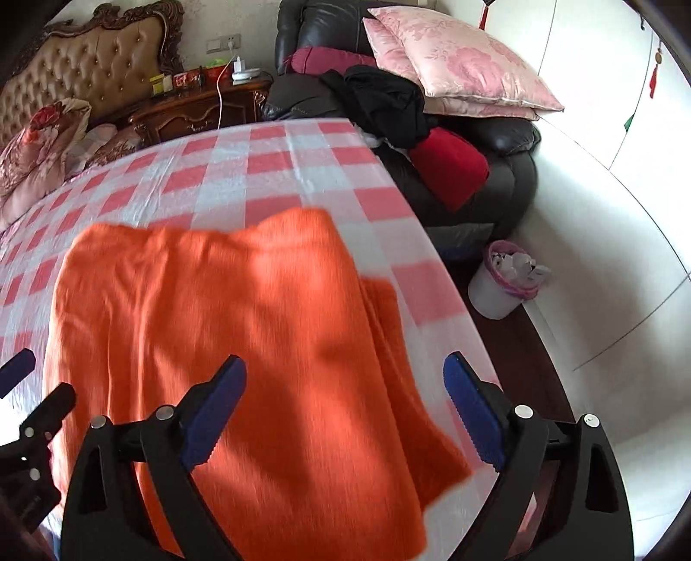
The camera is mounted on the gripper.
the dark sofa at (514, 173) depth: 0.674 metres.
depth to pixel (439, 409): 0.147 metres.
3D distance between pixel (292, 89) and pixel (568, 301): 1.088 metres.
